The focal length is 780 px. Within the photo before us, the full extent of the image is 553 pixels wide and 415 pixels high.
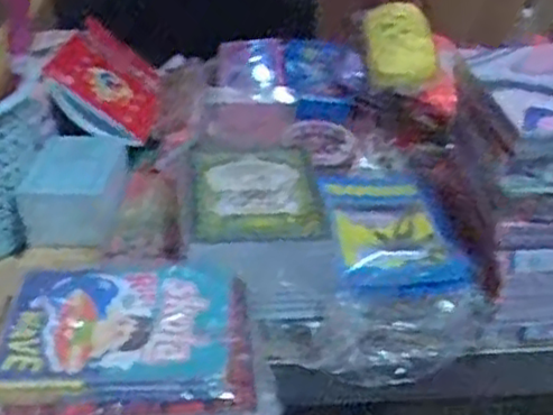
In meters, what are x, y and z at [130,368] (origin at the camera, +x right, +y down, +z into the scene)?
(-0.127, 0.140, 0.680)

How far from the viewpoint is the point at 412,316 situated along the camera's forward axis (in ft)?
2.811

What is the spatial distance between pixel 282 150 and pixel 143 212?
7.50 inches

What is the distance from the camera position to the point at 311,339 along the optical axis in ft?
2.764

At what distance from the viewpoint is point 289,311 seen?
83.0 cm

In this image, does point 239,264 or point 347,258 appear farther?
point 347,258

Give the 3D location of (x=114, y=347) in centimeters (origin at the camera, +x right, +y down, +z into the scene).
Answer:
(-14.7, 12.7, 70.8)

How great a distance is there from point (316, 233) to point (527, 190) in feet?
0.714

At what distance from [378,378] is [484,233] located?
19.2 cm

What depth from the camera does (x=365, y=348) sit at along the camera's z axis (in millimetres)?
854

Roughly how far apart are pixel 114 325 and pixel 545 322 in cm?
47.4

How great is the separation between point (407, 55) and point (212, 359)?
1.668 feet

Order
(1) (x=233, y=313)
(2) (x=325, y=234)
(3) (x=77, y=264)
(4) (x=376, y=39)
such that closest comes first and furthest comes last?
(1) (x=233, y=313)
(2) (x=325, y=234)
(3) (x=77, y=264)
(4) (x=376, y=39)

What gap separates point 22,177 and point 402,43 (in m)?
0.509

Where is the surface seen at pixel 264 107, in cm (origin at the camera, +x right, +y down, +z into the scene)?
(-1.6, -13.0, 101.7)

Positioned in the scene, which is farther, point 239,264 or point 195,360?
point 239,264

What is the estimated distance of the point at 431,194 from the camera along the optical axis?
38.82 inches

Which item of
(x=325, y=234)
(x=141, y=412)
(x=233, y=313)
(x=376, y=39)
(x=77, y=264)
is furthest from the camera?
(x=376, y=39)

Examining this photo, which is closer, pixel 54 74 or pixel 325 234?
pixel 325 234

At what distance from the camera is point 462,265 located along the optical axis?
850 mm

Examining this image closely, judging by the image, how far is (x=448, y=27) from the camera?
3.630 ft

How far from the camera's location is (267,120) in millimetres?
1035

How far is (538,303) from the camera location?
0.869 metres
